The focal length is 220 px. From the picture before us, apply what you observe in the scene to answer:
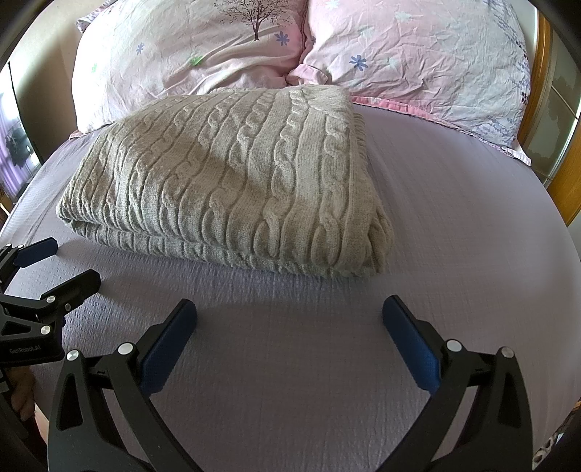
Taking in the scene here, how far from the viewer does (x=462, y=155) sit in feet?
0.71

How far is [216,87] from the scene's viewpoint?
27.2cm

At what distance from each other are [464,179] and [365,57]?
0.724 ft

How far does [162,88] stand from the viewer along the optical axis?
0.27 metres

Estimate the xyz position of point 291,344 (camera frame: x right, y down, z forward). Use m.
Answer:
(-0.001, 0.052, 0.097)

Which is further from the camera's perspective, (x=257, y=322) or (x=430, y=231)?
(x=430, y=231)

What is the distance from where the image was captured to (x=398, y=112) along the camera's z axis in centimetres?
28.1

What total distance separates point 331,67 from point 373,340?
34.2 cm

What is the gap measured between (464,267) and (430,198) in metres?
0.07

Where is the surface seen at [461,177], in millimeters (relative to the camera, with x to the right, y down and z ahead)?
(182, -63, 186)

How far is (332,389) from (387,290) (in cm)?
6.1

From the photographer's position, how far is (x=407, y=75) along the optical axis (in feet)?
0.79

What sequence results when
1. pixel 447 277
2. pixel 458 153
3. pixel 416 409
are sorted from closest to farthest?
pixel 416 409 < pixel 447 277 < pixel 458 153

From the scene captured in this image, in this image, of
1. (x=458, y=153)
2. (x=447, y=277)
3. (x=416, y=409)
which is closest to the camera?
(x=416, y=409)

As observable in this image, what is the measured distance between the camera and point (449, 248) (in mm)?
132

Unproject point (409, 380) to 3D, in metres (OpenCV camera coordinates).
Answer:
(0.058, 0.072, 0.083)

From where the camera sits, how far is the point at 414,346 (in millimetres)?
72

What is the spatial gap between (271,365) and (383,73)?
374 millimetres

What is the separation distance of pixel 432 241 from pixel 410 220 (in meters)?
0.02

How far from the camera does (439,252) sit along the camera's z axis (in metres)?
0.13

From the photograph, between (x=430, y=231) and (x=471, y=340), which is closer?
(x=471, y=340)

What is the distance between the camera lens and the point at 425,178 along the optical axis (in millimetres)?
179

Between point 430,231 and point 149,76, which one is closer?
point 430,231
